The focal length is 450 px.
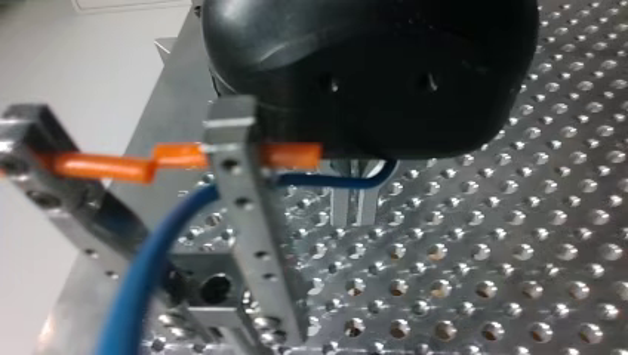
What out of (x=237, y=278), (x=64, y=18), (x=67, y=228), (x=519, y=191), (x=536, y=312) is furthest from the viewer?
(x=64, y=18)

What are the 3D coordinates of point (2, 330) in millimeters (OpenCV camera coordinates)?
(-172, 76, 244)

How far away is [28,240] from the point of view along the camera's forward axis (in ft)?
0.909

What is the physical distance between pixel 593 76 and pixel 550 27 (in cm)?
5.6

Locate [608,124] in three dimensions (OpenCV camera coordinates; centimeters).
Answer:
(16.8, -3.9, 26.3)

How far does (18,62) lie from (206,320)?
1.467 feet

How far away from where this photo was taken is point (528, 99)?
11.11 inches

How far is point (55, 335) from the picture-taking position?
21.7 cm

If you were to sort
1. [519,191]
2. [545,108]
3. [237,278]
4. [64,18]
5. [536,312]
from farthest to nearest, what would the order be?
[64,18], [545,108], [519,191], [536,312], [237,278]

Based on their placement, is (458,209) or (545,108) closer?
(458,209)

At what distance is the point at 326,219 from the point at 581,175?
139 mm

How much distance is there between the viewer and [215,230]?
24.5 cm

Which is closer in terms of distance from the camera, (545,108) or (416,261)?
(416,261)

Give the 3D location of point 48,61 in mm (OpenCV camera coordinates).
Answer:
(-249, -120, 415)

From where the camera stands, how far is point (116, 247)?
0.230 feet

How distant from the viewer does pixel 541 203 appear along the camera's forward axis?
0.772ft

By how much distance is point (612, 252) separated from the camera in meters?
0.213

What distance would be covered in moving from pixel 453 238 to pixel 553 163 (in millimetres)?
76

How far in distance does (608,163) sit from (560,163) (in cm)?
2.4

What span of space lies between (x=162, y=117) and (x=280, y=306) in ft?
0.863

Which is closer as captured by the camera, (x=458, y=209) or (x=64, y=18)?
(x=458, y=209)

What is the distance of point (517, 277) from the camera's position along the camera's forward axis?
21.1 cm

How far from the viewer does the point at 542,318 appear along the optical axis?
196 mm
